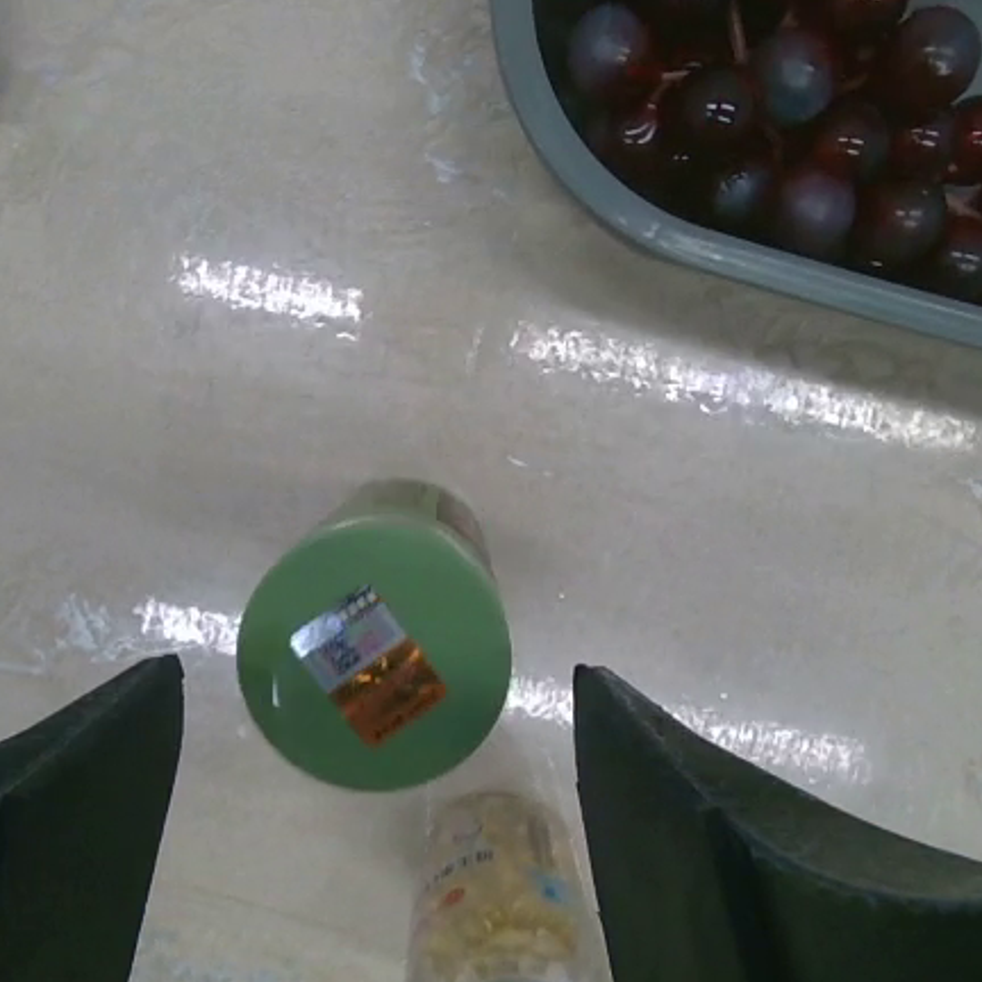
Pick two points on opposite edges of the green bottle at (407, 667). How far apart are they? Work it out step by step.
Real span ≈ 4.7 cm
Edges: (298, 546), (476, 744)
Apparent span = √((476 − 298)² + (744 − 546)²) = 266 px
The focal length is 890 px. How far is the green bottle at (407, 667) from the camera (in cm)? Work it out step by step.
Distance from the camera = focal length × real span ÷ apparent span = 890 × 4.7 ÷ 266 = 15.7 cm
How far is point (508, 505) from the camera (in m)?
0.26
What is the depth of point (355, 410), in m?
0.26
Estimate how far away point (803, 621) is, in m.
0.26
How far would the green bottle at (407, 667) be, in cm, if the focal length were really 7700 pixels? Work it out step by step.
Distance from the camera = focal length × real span ÷ apparent span = 7700 × 4.7 ÷ 266 = 136.1 cm
